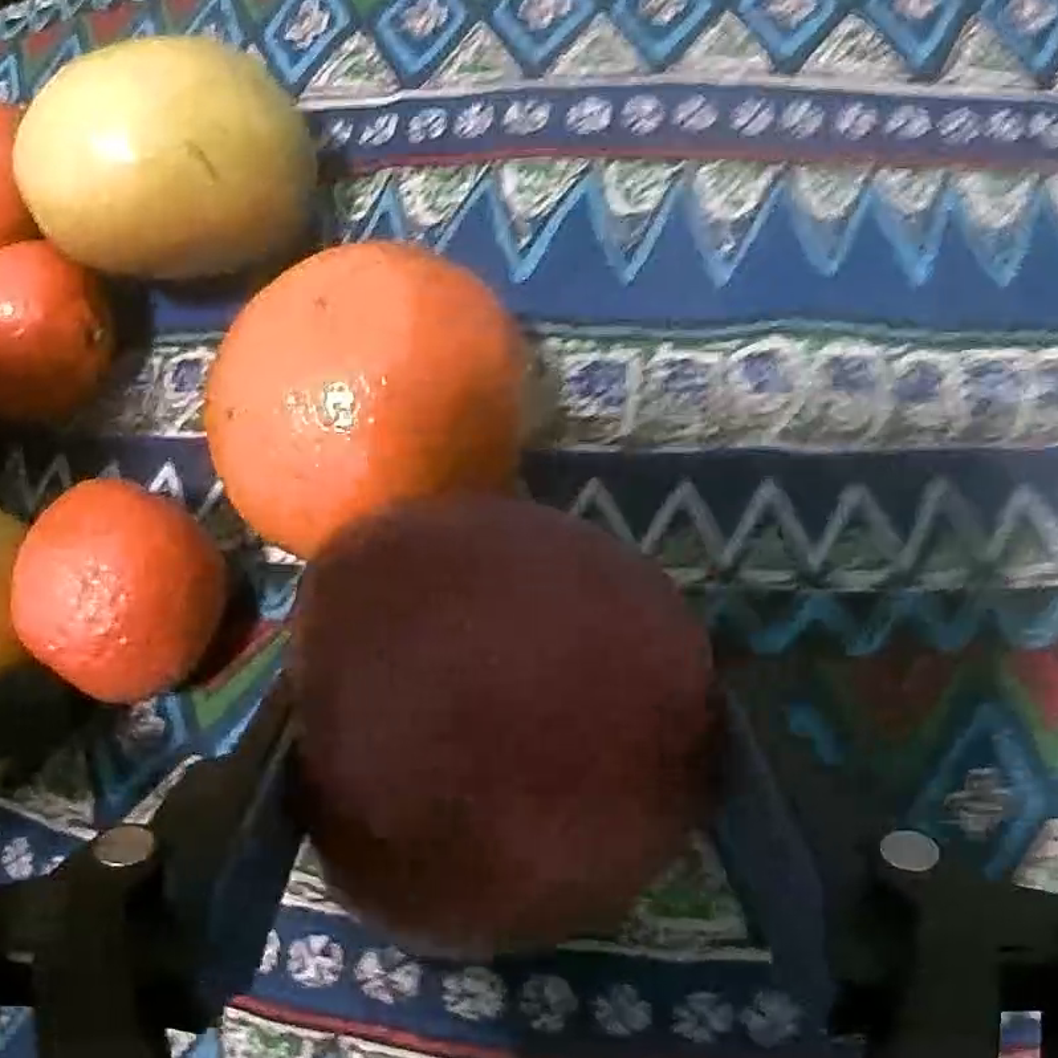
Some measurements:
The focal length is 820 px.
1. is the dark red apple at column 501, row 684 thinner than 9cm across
yep
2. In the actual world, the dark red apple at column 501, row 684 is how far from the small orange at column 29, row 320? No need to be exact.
16cm
